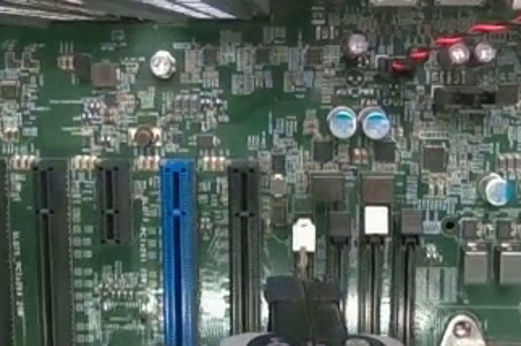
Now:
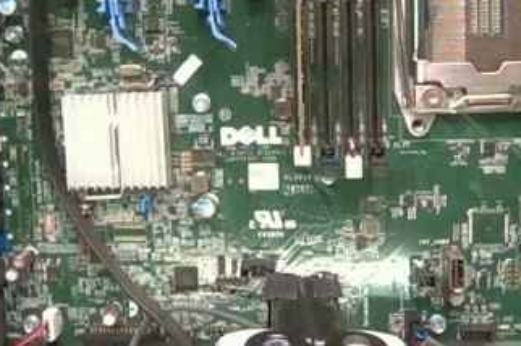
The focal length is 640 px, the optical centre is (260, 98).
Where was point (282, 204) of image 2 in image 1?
out of view
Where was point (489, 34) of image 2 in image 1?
out of view
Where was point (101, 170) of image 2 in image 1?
out of view
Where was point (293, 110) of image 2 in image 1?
out of view
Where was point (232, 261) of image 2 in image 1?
out of view
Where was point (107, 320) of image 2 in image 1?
out of view
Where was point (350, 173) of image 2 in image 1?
out of view
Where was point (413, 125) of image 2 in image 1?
out of view
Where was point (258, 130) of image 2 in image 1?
out of view
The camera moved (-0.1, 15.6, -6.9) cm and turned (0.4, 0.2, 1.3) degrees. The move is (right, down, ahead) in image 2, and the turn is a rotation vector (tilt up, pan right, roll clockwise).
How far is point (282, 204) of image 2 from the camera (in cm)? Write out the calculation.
Match in image 1: out of view, so can't triangulate
Depth by eye ≈ 28.1 cm
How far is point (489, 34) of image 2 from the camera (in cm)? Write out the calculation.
Match in image 1: out of view, so can't triangulate
Depth by eye ≈ 26.8 cm
